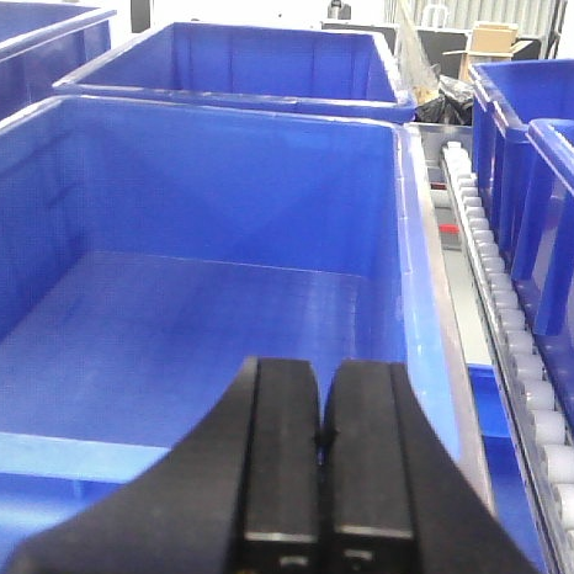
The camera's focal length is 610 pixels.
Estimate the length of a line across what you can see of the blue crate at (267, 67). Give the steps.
True span ≈ 34.3 cm
Opposite edges: (108, 53), (399, 79)
Apparent span = √((399 - 108)² + (79 - 53)²) = 292 px
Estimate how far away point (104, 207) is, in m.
0.605
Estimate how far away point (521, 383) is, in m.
0.520
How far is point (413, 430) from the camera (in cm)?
9.8
